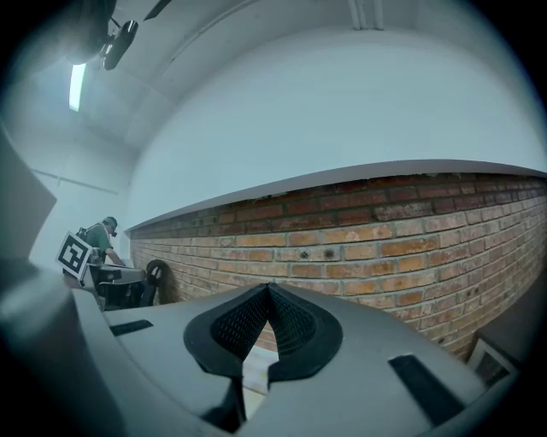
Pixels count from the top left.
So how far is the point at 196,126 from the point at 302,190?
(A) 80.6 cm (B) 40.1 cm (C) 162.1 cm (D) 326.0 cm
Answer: (A)
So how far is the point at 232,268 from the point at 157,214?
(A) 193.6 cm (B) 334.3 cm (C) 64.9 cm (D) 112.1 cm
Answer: (C)
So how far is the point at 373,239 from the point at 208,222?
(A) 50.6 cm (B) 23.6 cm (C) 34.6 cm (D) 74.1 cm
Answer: (D)
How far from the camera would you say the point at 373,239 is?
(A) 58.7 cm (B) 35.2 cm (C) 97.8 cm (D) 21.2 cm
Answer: (B)
